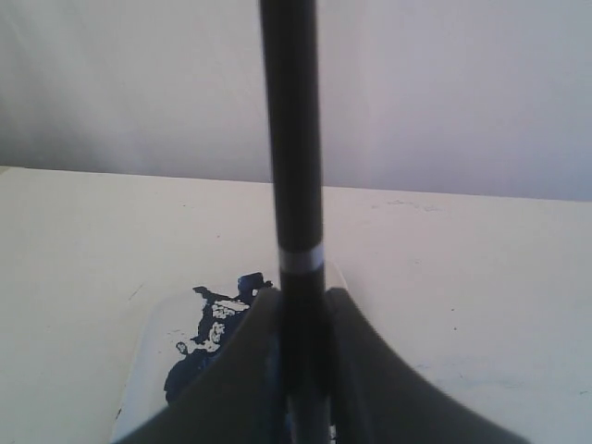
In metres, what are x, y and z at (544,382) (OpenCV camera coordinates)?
(0.201, 0.146, 0.372)

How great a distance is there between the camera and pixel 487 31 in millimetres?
525

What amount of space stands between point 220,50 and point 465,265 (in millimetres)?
474

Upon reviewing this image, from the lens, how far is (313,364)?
100 millimetres

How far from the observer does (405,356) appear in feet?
1.393

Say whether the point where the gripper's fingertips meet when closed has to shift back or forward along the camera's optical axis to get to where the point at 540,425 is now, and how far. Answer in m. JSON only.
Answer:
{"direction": "forward", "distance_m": 0.227}

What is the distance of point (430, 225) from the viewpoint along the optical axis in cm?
56.4

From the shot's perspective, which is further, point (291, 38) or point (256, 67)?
point (256, 67)

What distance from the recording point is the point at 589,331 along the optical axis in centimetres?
39.8

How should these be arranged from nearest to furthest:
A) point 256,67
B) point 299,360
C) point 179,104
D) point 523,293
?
1. point 299,360
2. point 523,293
3. point 256,67
4. point 179,104

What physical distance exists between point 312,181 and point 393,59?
55.2 cm

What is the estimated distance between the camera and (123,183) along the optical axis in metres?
0.899

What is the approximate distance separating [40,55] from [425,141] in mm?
758

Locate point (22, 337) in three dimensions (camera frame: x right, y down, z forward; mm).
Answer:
(-349, 173, 589)

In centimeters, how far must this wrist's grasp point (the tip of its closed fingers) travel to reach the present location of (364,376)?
4.5

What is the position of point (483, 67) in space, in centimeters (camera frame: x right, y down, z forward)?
(22.5, -16.1, 55.2)

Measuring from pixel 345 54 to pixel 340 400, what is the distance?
58.3 centimetres

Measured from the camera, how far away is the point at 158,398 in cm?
45.3

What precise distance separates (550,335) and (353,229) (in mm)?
255

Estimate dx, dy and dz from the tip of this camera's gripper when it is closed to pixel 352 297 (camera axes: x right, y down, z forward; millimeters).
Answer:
(61, 71, 381)

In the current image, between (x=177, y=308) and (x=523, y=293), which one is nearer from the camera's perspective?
(x=523, y=293)

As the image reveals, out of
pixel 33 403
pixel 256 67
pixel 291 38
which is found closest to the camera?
pixel 291 38

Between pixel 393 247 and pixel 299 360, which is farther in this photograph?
pixel 393 247

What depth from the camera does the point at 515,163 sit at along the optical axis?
1.993 feet

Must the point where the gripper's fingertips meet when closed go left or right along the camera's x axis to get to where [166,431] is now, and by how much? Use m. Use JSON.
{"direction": "left", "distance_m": 0.019}

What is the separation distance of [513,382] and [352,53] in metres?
0.430

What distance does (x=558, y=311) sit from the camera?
42.2 centimetres
